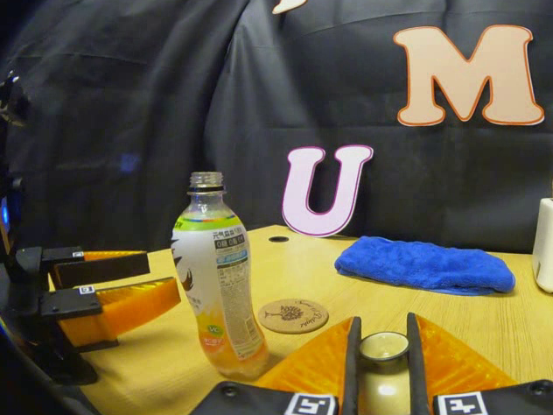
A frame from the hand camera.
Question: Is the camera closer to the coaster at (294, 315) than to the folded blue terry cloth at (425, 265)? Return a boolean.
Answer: true

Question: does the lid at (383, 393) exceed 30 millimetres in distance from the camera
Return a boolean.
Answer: true

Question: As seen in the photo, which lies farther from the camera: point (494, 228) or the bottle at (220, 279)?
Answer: point (494, 228)

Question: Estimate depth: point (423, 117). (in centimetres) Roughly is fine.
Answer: 57 centimetres

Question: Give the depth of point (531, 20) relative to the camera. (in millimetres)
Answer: 328 millimetres

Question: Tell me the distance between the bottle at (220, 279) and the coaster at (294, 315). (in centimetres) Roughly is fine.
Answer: 19 centimetres

